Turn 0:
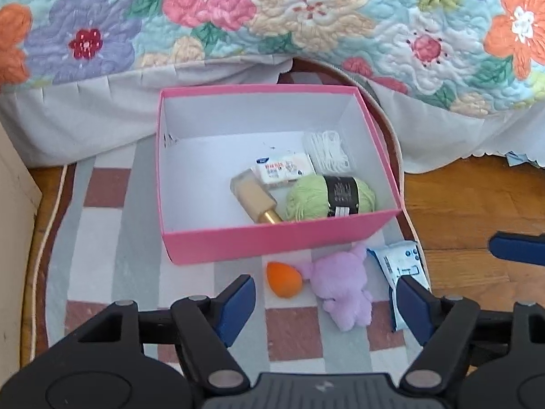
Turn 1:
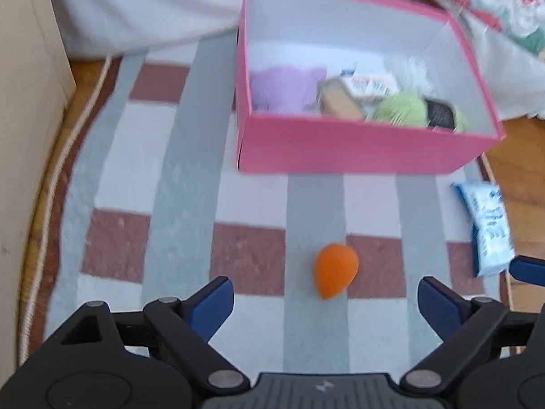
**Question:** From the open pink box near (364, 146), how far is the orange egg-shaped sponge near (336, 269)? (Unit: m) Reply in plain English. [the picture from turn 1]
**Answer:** Straight-line distance, the open pink box near (364, 146) to the orange egg-shaped sponge near (336, 269): 0.121 metres.

